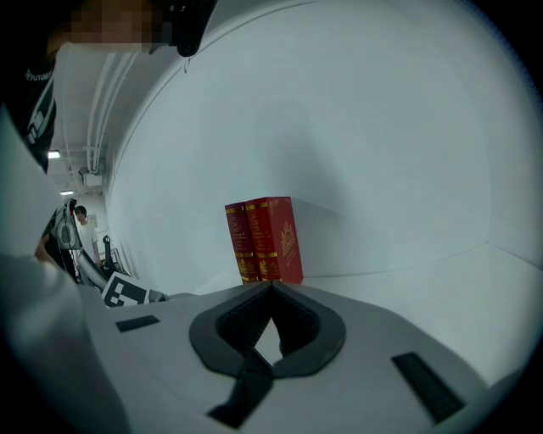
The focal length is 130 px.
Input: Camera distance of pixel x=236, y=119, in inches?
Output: roughly 15.7 in
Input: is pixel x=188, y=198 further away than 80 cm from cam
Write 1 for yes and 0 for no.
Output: 0
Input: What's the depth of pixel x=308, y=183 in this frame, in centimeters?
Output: roughly 35.4 cm
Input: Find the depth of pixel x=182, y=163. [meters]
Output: roughly 0.531 m
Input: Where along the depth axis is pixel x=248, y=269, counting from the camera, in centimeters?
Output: roughly 26.2 cm
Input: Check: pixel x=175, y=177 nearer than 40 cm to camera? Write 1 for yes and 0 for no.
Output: 0
